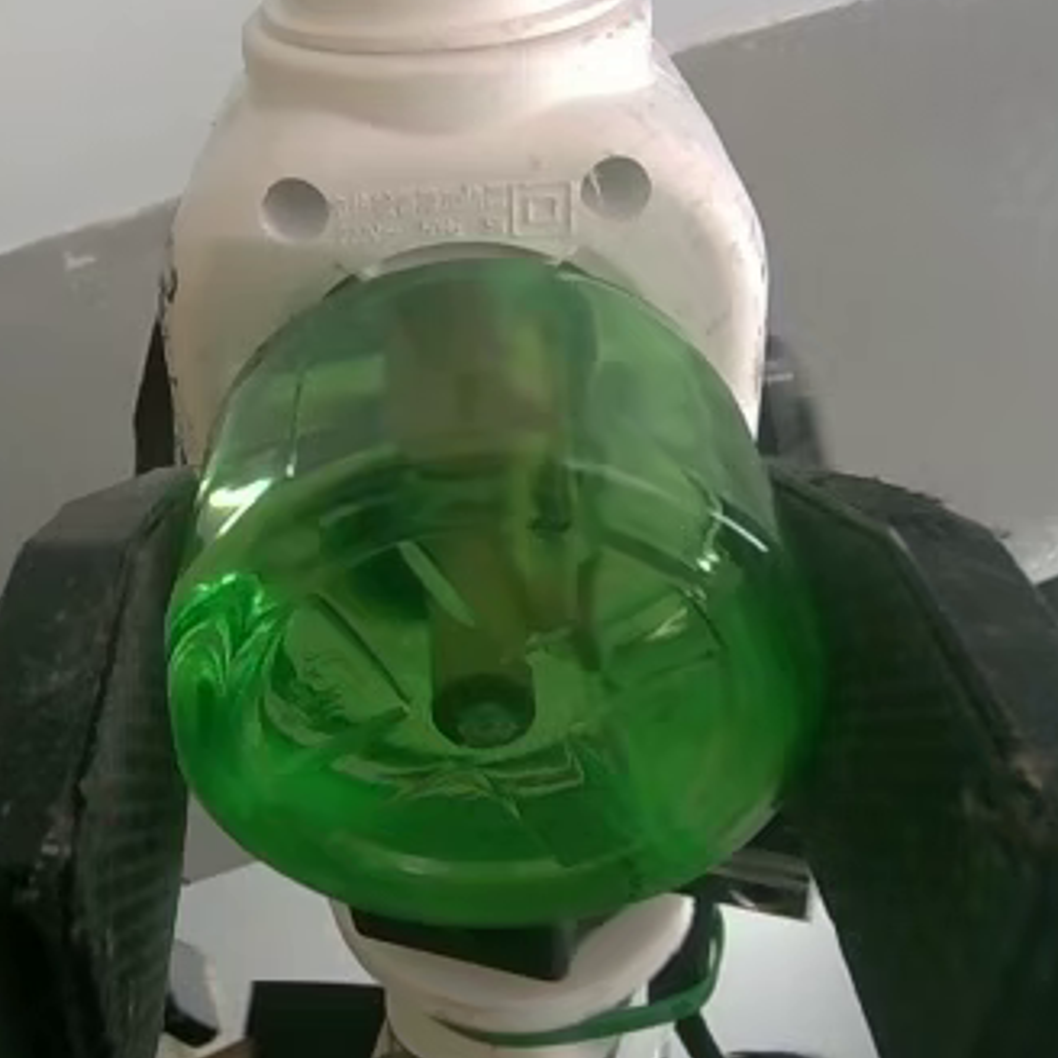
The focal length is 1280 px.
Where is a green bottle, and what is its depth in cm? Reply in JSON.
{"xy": [495, 669], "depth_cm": 8.0}
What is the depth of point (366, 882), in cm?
8.5
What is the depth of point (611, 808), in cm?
8.3
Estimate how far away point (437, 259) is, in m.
0.096
